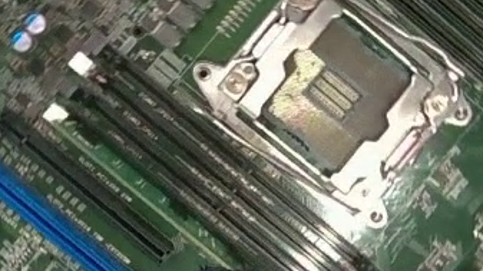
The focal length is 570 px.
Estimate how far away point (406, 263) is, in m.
0.24
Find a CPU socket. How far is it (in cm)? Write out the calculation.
Position in the image: (337, 93)
Opposite edges: (281, 166), (386, 15)
Apparent span = √((386 - 281)² + (166 - 15)²) = 184 px
Real span ≈ 7.6 cm
Depth = focal length × real span / apparent span = 570 × 7.6 / 184 = 23.5 cm
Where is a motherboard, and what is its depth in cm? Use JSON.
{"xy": [248, 56], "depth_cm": 23.5}
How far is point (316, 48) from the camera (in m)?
0.23
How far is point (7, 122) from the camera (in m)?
0.23
